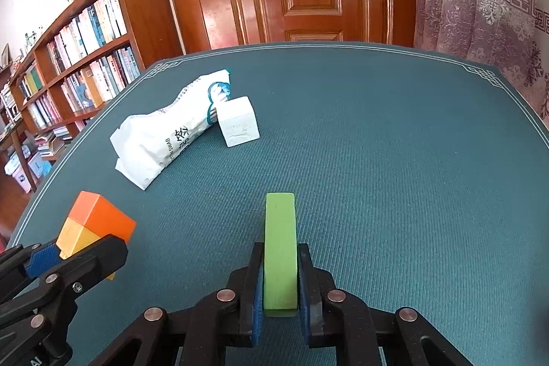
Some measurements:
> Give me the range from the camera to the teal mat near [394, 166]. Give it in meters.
0.168 meters
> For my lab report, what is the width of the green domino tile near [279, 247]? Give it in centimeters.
1.5 centimeters
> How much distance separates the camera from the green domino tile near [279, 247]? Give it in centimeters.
10.6 centimeters
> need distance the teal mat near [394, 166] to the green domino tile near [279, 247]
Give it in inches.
4.6 inches
